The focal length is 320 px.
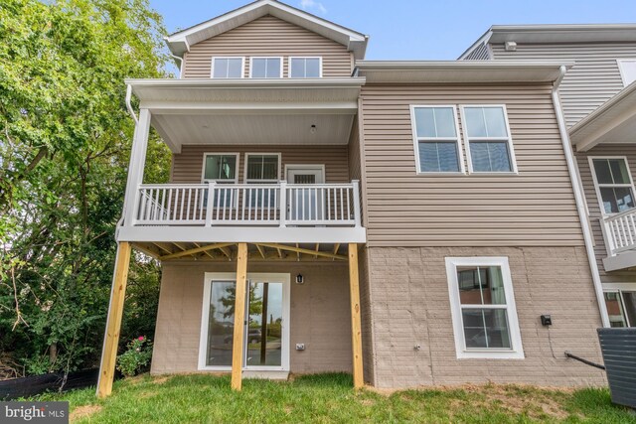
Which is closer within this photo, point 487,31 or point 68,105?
point 68,105

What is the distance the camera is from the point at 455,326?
5.76 m

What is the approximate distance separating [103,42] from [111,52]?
50cm

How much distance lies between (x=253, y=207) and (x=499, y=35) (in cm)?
819

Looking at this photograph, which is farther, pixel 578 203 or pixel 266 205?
pixel 266 205

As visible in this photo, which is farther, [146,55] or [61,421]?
[146,55]

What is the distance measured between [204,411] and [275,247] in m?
2.99

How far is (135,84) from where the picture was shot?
6.45 m

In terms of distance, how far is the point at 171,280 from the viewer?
24.9 ft

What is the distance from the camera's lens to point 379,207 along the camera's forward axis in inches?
249

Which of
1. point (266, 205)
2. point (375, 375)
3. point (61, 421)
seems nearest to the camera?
point (61, 421)

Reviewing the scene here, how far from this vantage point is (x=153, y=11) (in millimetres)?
11539

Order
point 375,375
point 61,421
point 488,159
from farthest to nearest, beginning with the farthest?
point 488,159, point 375,375, point 61,421

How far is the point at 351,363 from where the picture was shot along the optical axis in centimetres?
718

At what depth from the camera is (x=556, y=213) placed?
6.24m

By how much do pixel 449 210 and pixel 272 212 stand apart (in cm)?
400

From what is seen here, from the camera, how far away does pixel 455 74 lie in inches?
266

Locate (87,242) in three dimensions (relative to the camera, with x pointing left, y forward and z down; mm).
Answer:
(5530, 7805, 741)

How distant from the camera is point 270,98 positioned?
6.79m

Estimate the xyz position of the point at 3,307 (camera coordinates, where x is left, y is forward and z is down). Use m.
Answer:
(6.35, 6.55, 1.92)

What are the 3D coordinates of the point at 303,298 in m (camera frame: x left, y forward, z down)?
(0.34, 7.56, 2.01)

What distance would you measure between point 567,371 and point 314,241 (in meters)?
4.84

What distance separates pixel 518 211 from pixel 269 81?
548 cm
